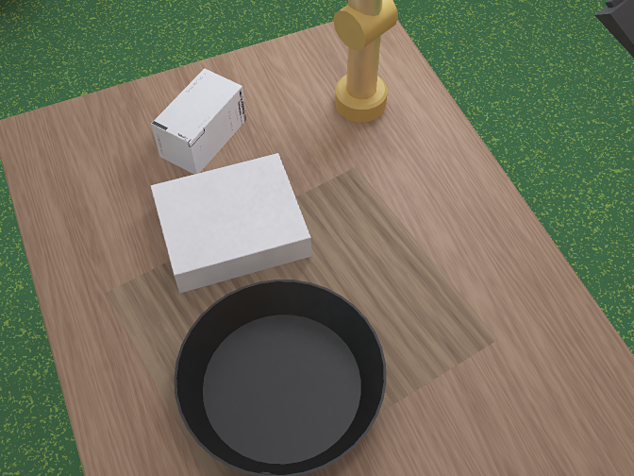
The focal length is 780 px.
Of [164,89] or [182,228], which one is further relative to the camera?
[164,89]

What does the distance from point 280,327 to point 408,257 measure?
7.60 inches

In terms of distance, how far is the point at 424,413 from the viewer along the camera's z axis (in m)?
0.903

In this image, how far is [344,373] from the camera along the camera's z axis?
926 millimetres

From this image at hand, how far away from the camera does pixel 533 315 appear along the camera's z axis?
38.23 inches

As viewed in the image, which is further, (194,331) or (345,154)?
(345,154)

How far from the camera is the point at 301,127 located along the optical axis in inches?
44.89

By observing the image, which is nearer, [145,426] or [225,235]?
[145,426]

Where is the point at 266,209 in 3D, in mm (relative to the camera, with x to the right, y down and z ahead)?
(-65, -37, 1005)

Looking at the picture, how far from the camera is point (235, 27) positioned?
7.269ft

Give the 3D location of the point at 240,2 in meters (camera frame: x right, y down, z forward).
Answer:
(-0.224, -0.685, 2.274)

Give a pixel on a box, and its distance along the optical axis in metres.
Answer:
[230,222], 0.994 metres

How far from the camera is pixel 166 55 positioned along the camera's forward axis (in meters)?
2.157

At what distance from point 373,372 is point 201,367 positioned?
20.2cm

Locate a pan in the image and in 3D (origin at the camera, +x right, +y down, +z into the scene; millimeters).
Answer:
(280, 378), at (-43, 166, 923)

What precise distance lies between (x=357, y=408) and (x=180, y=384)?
0.204 meters

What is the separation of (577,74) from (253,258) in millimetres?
1458

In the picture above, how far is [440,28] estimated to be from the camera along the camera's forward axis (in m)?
2.211

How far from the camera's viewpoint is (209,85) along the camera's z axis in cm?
108.9
